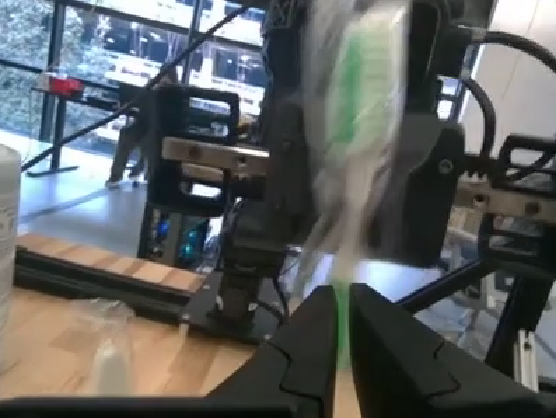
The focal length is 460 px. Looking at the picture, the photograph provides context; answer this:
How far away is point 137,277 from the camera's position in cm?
70.6

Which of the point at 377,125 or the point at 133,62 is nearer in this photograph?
the point at 377,125

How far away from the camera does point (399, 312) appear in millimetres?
86

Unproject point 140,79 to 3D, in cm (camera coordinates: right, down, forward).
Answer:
(-127.4, -120.9, 435.0)

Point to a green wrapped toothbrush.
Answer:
(364, 86)

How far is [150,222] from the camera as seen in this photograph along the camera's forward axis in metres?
2.468

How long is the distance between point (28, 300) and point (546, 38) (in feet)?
13.637

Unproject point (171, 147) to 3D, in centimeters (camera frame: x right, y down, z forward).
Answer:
(-4.6, -2.6, 20.0)

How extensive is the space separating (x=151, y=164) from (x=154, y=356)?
37.9 cm

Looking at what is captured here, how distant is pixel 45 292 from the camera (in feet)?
2.009

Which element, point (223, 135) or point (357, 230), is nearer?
point (357, 230)

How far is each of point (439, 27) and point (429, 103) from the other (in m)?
0.031

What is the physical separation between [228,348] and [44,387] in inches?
8.33

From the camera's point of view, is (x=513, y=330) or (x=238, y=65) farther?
(x=238, y=65)

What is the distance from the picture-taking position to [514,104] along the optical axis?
370.4 centimetres

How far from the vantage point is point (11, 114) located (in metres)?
4.487

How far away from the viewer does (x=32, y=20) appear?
4362mm

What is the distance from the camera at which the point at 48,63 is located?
4.408 metres
